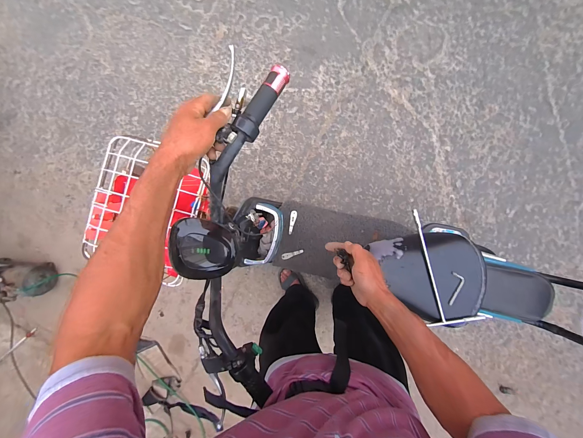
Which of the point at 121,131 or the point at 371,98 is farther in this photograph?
the point at 121,131

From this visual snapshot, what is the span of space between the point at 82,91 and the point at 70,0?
0.59m

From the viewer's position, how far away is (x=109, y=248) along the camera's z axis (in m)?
0.30

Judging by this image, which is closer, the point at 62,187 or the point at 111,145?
the point at 111,145

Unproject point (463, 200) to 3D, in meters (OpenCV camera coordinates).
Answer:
(0.850, -0.091, 1.246)

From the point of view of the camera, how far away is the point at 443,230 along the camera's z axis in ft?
3.21

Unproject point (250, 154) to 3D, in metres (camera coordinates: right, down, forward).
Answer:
(-0.220, -0.349, 1.390)

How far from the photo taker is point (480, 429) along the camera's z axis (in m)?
0.32

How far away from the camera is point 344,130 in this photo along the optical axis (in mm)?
1322

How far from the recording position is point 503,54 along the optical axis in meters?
1.21

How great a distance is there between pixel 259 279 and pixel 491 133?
1.38 meters

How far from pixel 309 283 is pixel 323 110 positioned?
0.92 m

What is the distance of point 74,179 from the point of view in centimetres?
163.5

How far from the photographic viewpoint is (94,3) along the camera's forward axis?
1594 millimetres

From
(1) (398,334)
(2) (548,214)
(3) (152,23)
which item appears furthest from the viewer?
(3) (152,23)

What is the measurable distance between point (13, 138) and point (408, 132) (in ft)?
8.05

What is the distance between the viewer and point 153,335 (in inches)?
59.15

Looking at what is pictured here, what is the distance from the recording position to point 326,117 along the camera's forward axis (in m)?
1.34

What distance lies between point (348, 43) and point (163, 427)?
7.785 ft

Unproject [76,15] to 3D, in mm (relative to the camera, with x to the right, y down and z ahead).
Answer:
(-1320, -1247, 1578)

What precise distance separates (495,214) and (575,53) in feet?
2.67

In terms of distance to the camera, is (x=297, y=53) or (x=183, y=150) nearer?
(x=183, y=150)

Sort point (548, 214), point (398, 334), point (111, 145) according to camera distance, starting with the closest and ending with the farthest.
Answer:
point (398, 334)
point (111, 145)
point (548, 214)
